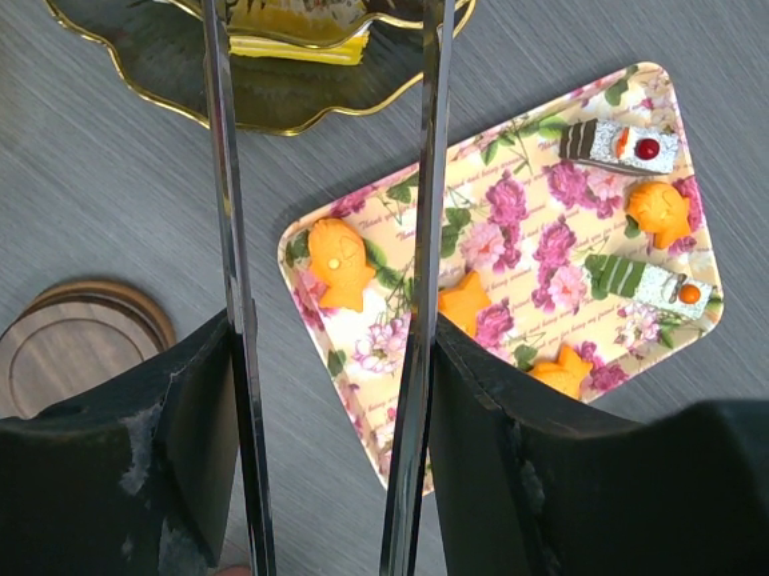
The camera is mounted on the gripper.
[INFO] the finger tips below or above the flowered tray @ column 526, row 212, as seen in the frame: below
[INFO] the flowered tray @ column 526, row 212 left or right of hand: right
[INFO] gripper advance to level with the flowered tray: 6.7 inches
